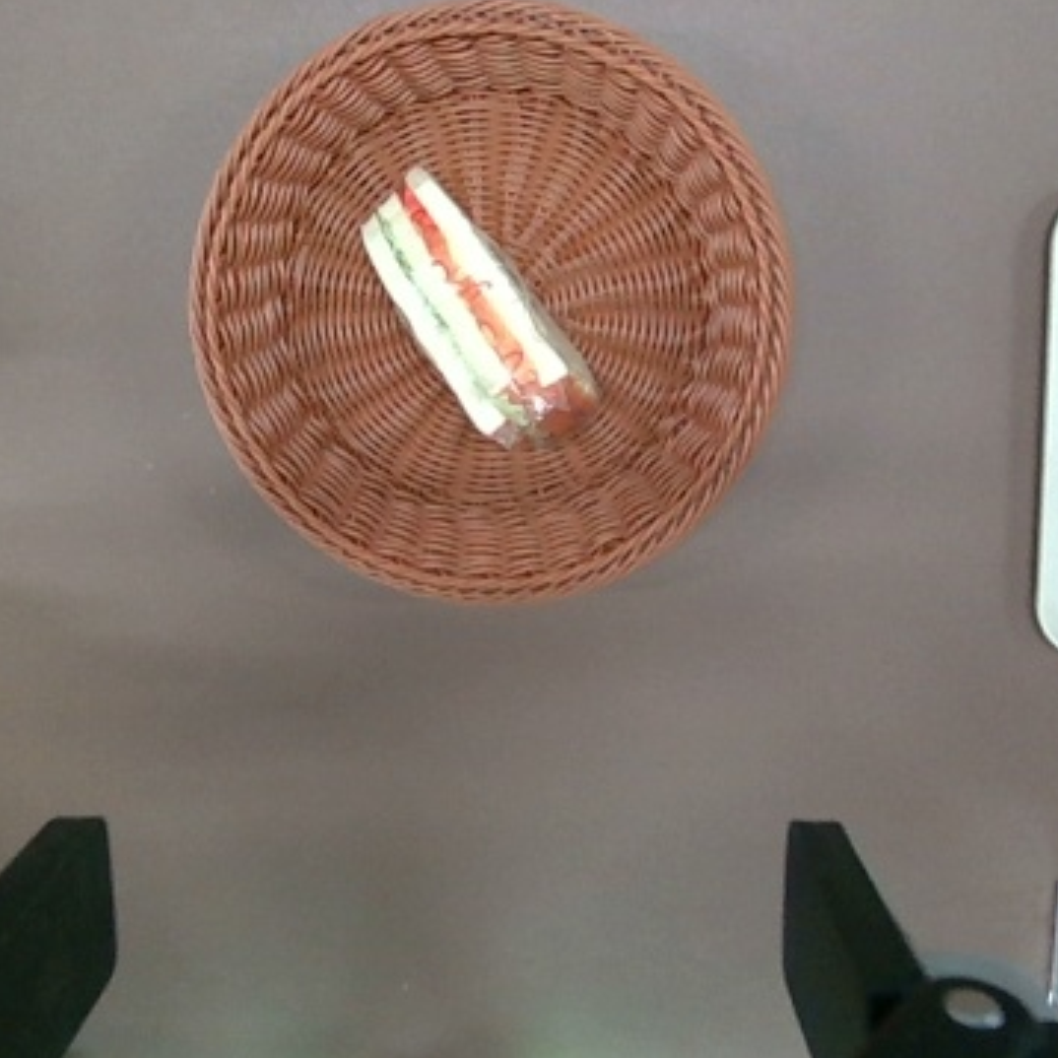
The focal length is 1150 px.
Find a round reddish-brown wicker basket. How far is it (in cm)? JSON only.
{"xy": [270, 427], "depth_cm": 59.2}
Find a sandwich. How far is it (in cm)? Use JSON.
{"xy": [474, 314], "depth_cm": 51.5}
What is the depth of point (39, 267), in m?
0.612
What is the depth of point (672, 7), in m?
0.580
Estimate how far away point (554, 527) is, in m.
0.615
